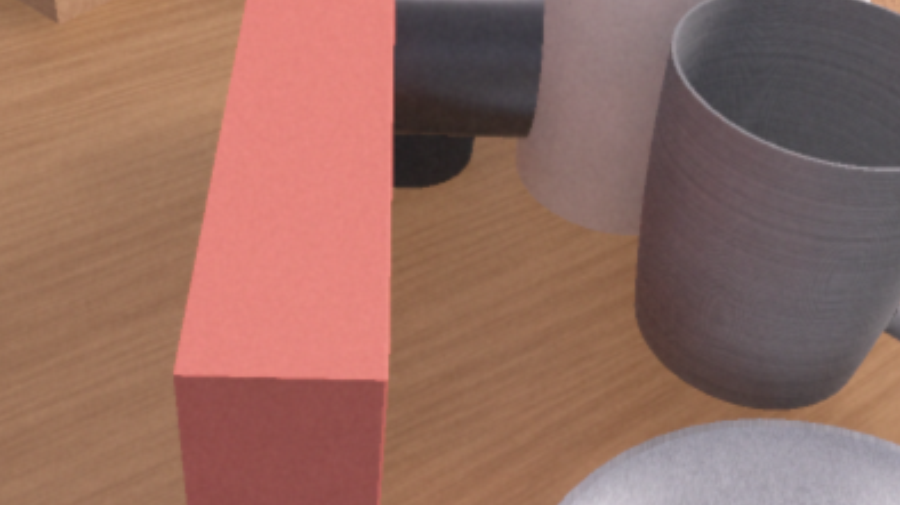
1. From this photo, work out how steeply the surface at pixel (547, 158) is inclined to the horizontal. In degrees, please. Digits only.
90
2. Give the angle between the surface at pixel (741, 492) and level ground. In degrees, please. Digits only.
27
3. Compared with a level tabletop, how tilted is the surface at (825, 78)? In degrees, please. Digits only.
88
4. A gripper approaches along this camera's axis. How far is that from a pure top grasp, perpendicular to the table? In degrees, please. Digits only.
47
